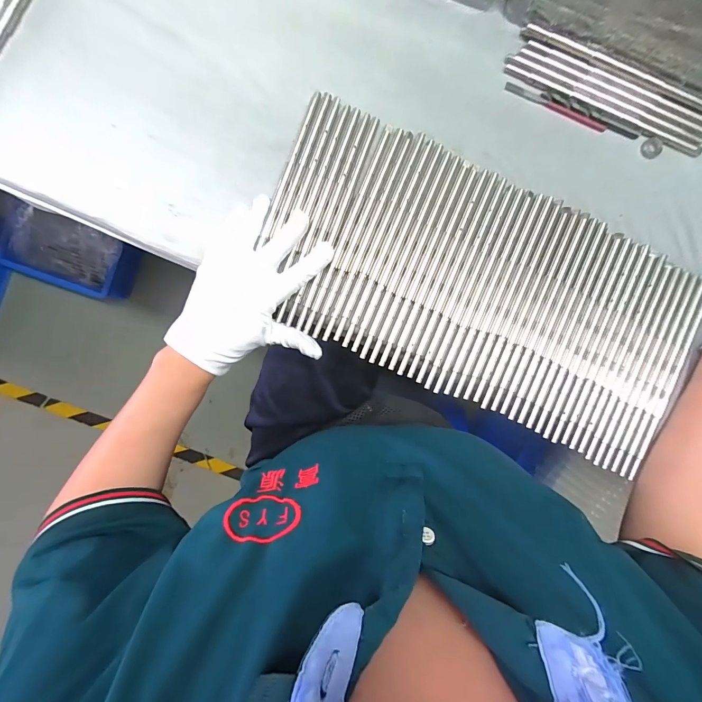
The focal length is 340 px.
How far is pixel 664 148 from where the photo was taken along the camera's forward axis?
339 mm

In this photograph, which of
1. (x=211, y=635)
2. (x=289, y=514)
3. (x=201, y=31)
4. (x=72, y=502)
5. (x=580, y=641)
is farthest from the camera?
(x=201, y=31)

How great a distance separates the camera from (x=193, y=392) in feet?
1.03

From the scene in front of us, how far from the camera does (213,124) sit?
0.32m

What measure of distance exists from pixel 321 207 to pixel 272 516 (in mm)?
262

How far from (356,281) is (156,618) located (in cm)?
27.4

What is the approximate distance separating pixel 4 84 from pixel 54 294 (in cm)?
88.1

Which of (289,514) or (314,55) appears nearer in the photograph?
(289,514)

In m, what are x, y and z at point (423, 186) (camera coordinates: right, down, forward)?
(0.069, -0.158, 0.326)

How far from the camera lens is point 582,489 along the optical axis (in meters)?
0.67

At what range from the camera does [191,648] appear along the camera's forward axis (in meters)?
0.17

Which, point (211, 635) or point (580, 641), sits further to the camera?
point (211, 635)

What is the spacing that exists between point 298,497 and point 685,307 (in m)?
0.41

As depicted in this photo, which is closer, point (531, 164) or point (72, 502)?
point (72, 502)

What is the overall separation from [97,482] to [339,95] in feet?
1.35

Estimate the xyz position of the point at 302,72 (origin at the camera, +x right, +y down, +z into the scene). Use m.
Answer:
(-0.045, -0.260, 0.316)

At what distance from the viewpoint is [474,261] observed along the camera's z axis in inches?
12.94

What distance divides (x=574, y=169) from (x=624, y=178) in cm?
5.5

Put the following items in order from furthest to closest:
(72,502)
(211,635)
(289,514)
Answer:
(72,502) → (289,514) → (211,635)

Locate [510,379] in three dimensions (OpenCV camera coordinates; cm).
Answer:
(15.6, 2.8, 33.3)

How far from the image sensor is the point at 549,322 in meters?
0.33

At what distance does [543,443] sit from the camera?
0.34m

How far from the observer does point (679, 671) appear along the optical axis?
165 mm
